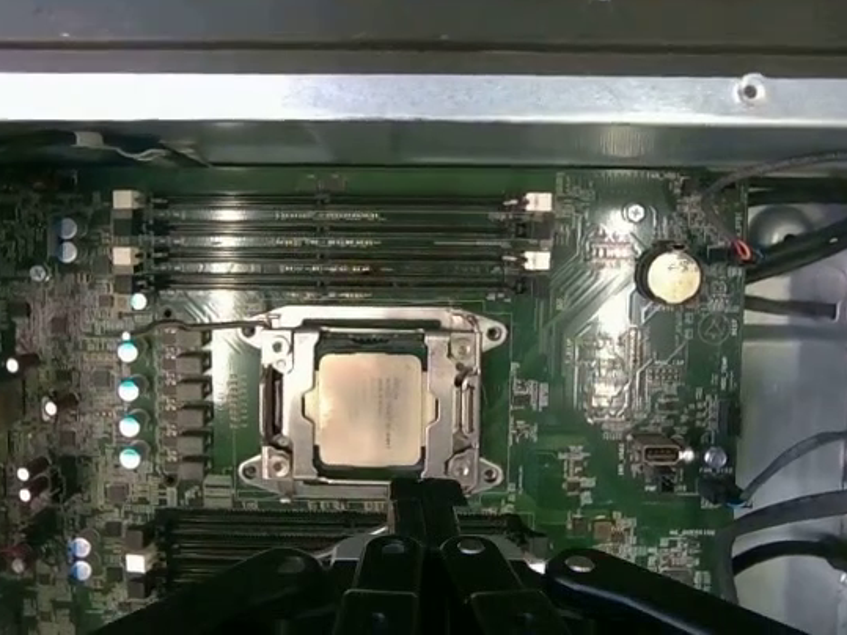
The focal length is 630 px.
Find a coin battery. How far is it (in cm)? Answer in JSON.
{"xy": [668, 274], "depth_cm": 23.4}
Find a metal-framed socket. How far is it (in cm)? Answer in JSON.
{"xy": [293, 409], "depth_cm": 23.8}
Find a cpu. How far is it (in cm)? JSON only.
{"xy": [374, 409], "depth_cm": 23.6}
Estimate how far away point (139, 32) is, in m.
0.087
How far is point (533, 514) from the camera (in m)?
0.246
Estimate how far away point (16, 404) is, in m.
0.241
